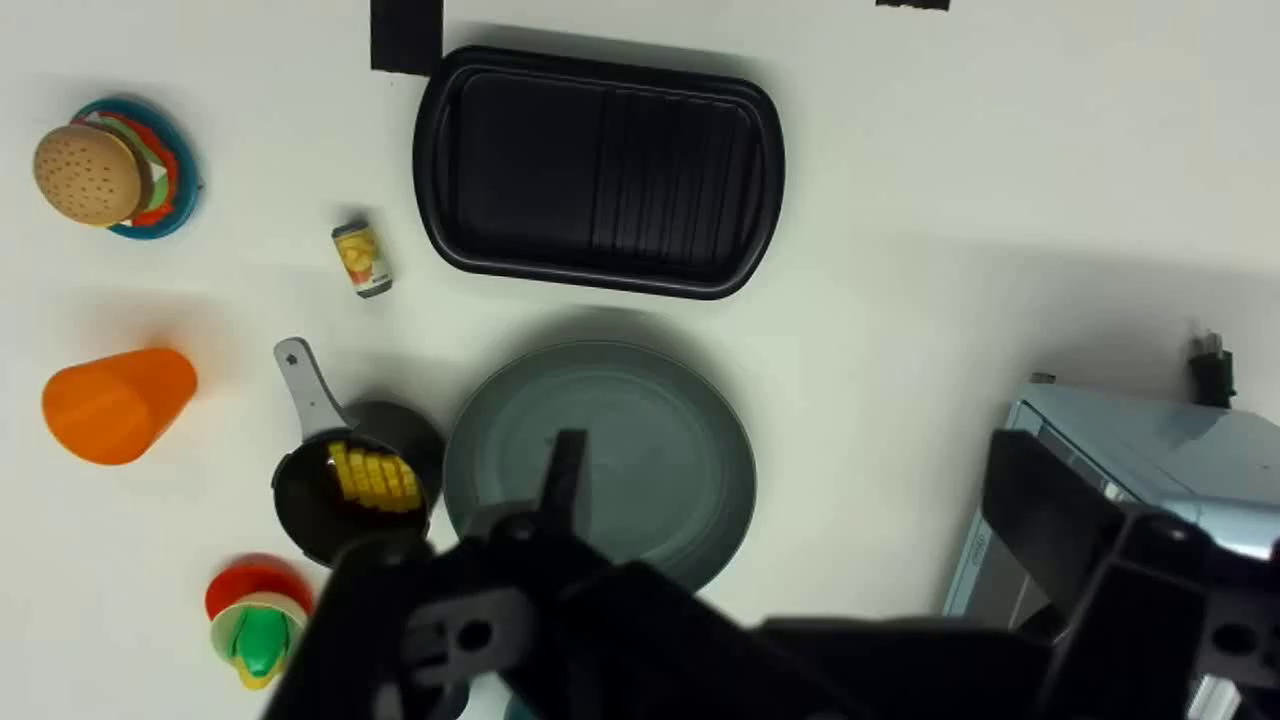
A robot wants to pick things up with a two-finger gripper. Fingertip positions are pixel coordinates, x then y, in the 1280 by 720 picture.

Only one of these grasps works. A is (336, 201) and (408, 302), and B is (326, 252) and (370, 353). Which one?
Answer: A

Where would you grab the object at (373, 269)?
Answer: [[346, 202], [390, 307]]

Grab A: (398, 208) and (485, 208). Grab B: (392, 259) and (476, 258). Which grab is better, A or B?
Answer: A

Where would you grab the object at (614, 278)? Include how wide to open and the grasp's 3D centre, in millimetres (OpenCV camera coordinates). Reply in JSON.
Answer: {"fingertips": [[577, 312], [602, 225]], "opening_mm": 69, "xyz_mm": [-40, -70, 552]}

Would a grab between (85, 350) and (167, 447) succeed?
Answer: Yes

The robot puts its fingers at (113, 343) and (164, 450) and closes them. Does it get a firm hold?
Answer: Yes

